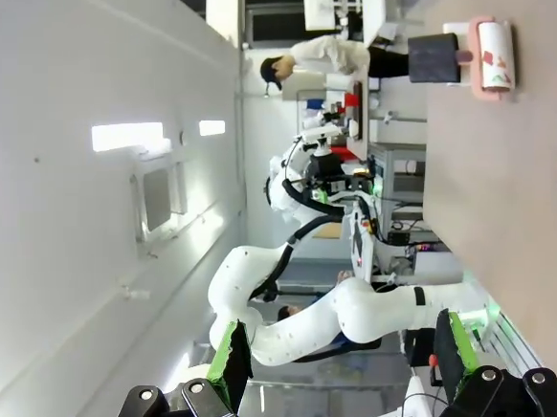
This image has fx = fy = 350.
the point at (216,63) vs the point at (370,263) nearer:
the point at (370,263)
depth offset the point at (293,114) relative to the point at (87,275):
382 cm
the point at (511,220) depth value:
46 cm
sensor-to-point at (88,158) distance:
206 cm
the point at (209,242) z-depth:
450 cm
